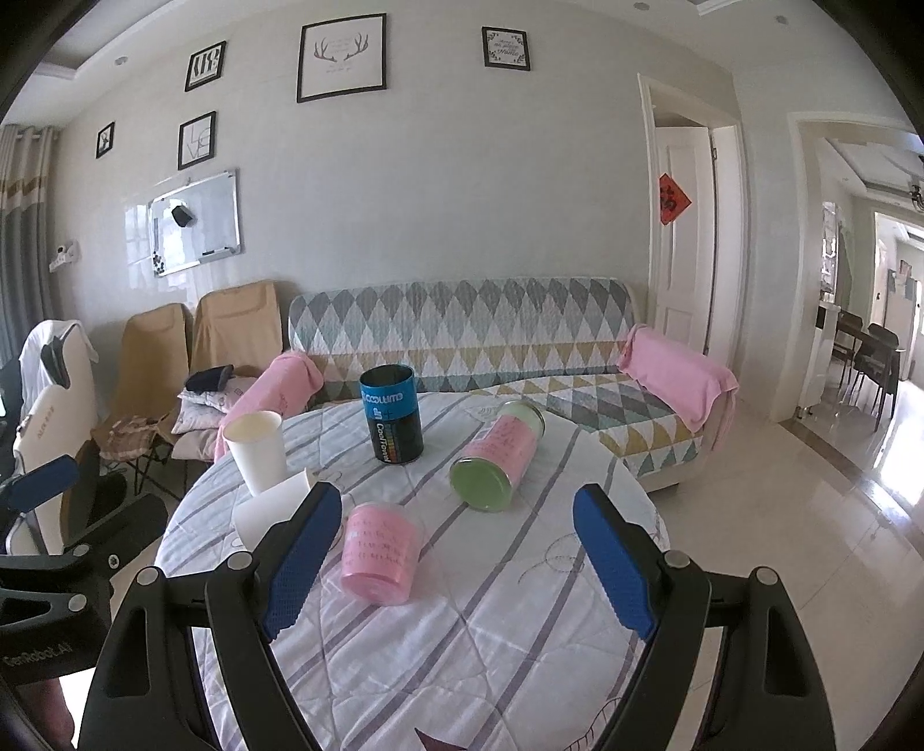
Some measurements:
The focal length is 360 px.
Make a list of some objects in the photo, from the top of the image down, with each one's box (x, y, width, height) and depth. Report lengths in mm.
- white door: [654, 127, 62, 225], 2209 mm
- whiteboard: [148, 170, 95, 107], 1299 mm
- red paper decoration: [660, 173, 32, 53], 1984 mm
- patterned sofa: [289, 278, 439, 213], 1510 mm
- tan folding chair: [190, 281, 93, 96], 1414 mm
- pink towel: [617, 325, 122, 123], 1128 mm
- pink towel: [214, 351, 110, 110], 1179 mm
- blue and black canister: [360, 364, 64, 100], 383 mm
- white paper cup: [223, 411, 65, 85], 323 mm
- white paper cup: [232, 469, 85, 83], 269 mm
- pink cup: [341, 503, 81, 102], 245 mm

